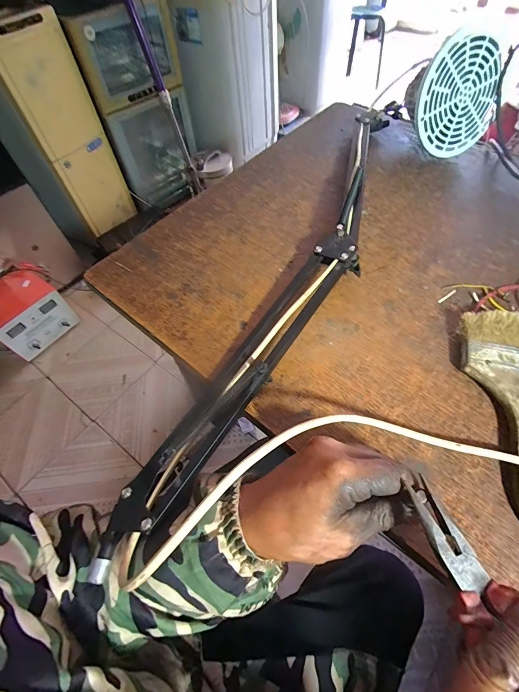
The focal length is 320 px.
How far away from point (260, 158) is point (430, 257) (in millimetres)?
323

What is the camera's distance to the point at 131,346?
4.374ft

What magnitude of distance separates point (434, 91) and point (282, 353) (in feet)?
1.454

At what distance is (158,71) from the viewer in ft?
3.883

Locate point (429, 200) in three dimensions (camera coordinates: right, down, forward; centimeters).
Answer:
(25.3, -21.7, 47.7)

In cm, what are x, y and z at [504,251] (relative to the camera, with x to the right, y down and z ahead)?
(32.0, -12.3, 41.9)

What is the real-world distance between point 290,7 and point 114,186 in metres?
1.262

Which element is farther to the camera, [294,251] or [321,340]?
[294,251]

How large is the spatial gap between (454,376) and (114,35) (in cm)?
153.8

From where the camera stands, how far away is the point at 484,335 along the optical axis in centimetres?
32.6

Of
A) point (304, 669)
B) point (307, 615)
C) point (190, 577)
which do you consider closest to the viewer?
point (190, 577)

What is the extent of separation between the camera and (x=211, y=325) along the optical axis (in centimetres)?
36.6

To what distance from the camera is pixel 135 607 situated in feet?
0.880

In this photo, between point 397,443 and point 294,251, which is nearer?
point 397,443

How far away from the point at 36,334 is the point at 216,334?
3.741 ft

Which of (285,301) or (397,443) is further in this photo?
(285,301)

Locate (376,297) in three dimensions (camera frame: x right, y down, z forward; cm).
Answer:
(14.0, -5.8, 38.3)

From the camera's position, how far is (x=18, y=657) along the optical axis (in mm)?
193

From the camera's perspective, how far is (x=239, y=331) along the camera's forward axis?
362 mm

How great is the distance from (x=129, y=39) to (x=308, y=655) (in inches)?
71.47

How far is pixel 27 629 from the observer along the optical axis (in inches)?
8.24

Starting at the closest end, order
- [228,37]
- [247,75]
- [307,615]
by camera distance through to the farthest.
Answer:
[307,615] < [228,37] < [247,75]

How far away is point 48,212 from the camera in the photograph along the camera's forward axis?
1082mm
